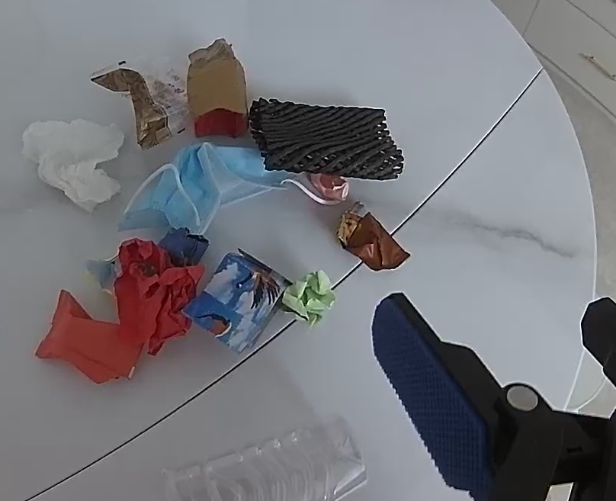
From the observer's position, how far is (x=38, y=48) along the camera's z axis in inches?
17.97

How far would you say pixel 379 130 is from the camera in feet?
1.370

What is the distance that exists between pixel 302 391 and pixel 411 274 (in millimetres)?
136

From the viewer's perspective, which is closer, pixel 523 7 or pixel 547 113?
pixel 547 113

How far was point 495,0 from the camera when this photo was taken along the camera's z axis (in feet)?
5.945

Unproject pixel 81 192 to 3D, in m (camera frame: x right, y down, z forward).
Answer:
(-0.191, -0.047, 0.364)

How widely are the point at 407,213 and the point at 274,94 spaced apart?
18.4 cm

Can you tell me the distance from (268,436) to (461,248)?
0.766 feet

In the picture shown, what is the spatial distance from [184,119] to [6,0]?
1.303ft

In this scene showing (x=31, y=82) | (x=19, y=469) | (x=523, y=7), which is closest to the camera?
(x=19, y=469)

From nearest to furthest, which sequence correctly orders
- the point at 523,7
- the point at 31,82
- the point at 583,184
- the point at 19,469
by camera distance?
1. the point at 19,469
2. the point at 31,82
3. the point at 583,184
4. the point at 523,7

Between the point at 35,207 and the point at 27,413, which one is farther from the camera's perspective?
the point at 35,207

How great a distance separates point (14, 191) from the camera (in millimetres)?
368

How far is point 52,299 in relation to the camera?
0.334 meters

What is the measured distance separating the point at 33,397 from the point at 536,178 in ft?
1.716

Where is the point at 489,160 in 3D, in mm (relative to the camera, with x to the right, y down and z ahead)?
(201, -87, 477)

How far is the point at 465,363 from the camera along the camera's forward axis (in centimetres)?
9.3

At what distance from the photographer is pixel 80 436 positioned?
29.3 cm

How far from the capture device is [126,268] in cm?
31.9

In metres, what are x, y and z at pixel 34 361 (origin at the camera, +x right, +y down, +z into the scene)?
(-0.201, 0.093, 0.308)

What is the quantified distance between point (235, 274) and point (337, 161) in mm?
128

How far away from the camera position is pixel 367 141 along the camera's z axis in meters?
0.403
